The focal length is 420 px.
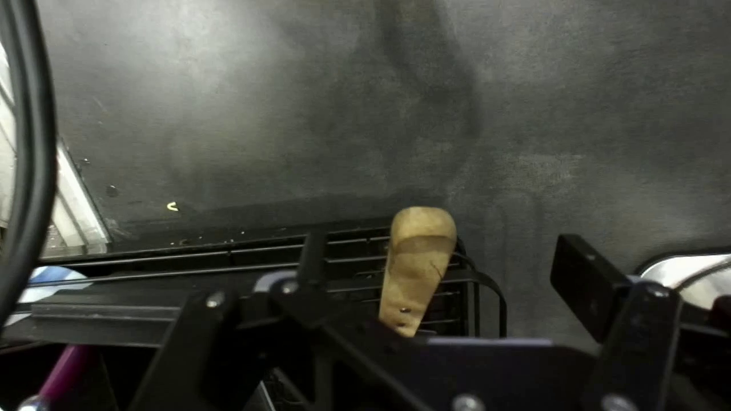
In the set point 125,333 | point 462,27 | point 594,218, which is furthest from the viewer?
point 594,218

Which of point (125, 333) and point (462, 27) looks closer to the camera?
point (125, 333)

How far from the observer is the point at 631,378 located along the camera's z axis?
0.075 metres

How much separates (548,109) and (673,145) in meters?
0.100

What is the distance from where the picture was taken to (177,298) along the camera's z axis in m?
0.233

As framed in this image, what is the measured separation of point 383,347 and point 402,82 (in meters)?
0.252

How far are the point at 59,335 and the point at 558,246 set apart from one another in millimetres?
249

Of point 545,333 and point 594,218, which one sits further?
point 545,333

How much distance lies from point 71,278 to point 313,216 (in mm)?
189

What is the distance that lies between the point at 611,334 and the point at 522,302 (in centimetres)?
31.3

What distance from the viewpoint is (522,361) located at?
3.56 inches

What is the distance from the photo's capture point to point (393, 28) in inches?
11.40

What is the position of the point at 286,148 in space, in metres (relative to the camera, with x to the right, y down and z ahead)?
(-0.063, -0.046, 0.333)

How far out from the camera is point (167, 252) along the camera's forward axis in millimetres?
321

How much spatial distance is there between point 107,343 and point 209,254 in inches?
4.50

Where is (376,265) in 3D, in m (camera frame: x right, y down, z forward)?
(0.007, 0.040, 0.278)

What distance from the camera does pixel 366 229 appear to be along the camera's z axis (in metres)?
0.308

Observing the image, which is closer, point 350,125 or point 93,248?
point 350,125

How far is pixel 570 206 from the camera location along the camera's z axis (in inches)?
13.44

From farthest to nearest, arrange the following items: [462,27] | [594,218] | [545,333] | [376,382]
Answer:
[545,333]
[594,218]
[462,27]
[376,382]

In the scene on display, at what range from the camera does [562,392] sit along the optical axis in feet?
0.270

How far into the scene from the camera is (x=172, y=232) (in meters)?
0.372

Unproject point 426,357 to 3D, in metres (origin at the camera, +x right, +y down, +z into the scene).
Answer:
(0.012, 0.029, 0.081)
